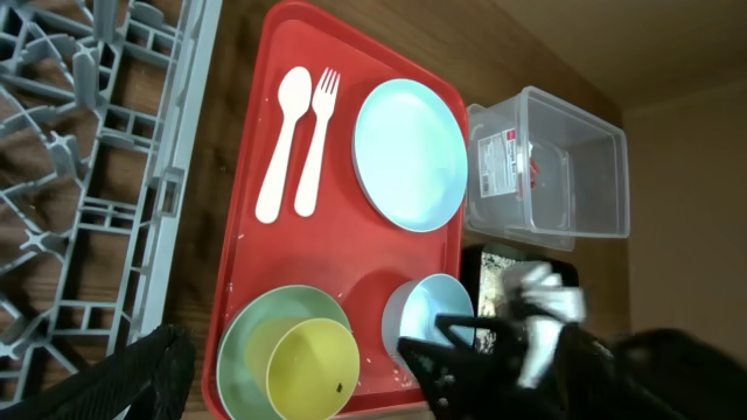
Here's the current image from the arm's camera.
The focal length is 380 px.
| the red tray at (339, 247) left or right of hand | left |
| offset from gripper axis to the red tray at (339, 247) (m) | 0.037 to the left and 0.137 down |
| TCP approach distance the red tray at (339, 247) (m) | 0.267 |
